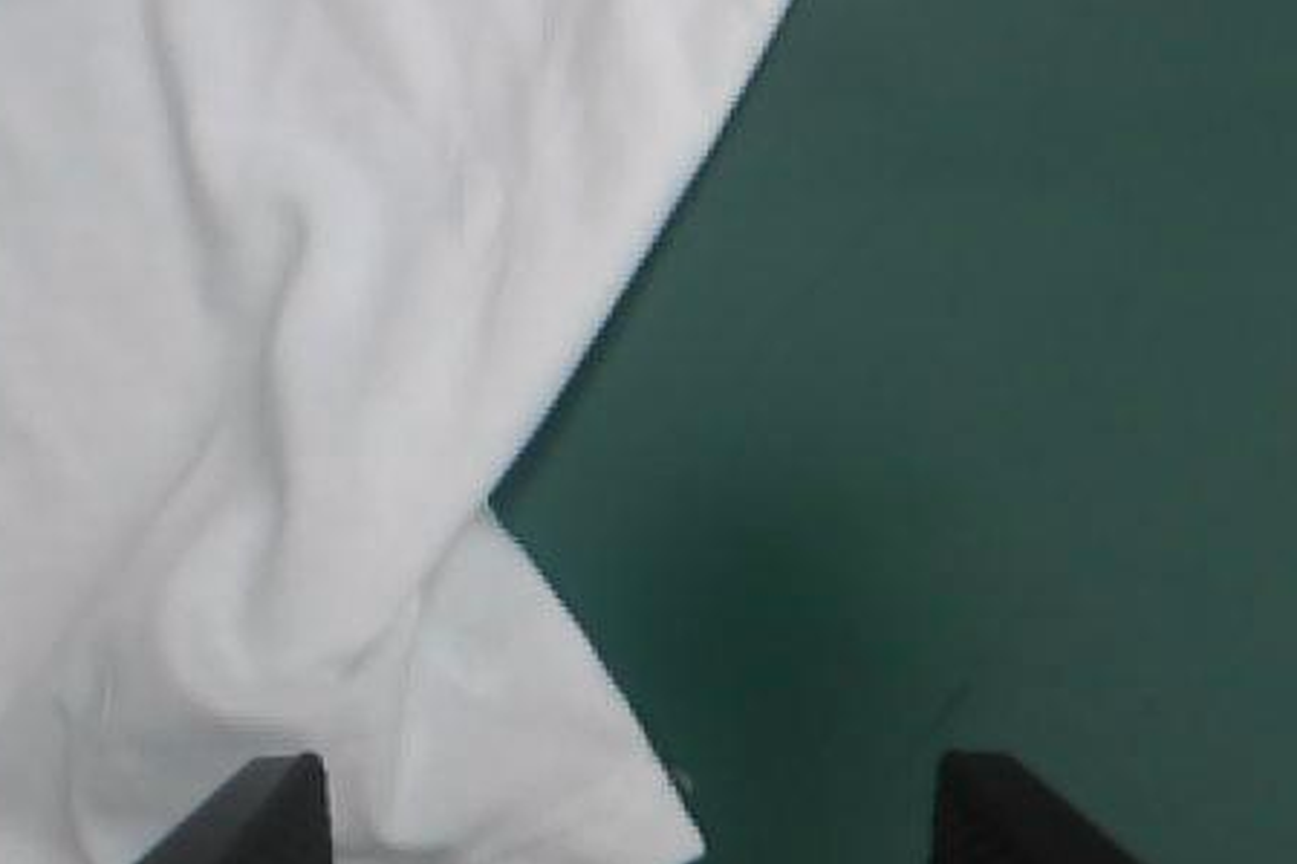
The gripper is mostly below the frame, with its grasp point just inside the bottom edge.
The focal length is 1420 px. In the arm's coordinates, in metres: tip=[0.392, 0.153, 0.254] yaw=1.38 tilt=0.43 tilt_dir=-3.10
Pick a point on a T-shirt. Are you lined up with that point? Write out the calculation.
T-shirt: pixel (116, 348)
Going straight down, the gripper lands at: (697, 690)
Offset right in the picture ≈ -0.120 m
Offset up in the picture ≈ 0.068 m
Picture right, in the arm's axes = (cos(yaw), sin(yaw)) = (cos(1.38), sin(1.38)) = (0.190, 0.982)
Picture up, in the arm's axes = (-sin(yaw), cos(yaw)) = (-0.982, 0.190)
Move = offset right × picture right + offset up × picture up = -0.120 × (0.190, 0.982) + 0.068 × (-0.982, 0.190) = (-0.090, -0.105) m
Goal = tip + move = (0.392, 0.153) + (-0.090, -0.105) = (0.302, 0.048) m
Distance to move = √((-0.090)² + (-0.105)²) = 0.138 m
Lined up (within 0.02 m)? 0.138 ≥ 0.02, so no
